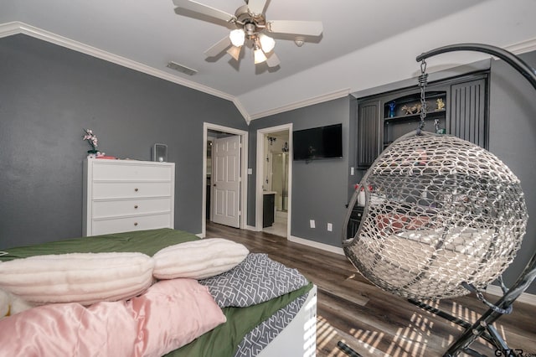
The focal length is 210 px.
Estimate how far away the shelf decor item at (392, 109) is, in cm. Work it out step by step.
Edges: (391, 101), (391, 117)
True size ≈ 23.5 cm
Size in the image = 117 − 101 = 16 px
Distance from the camera = focal length × true size ÷ size in the image = 210 × 23.5 ÷ 16 = 308.4 cm
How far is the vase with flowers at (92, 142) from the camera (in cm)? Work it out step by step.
Edges: (85, 128), (97, 157)
True size ≈ 39.9 cm
Size in the image = √((97 − 85)² + (157 − 128)²) = 31 px
Distance from the camera = focal length × true size ÷ size in the image = 210 × 39.9 ÷ 31 = 270.3 cm
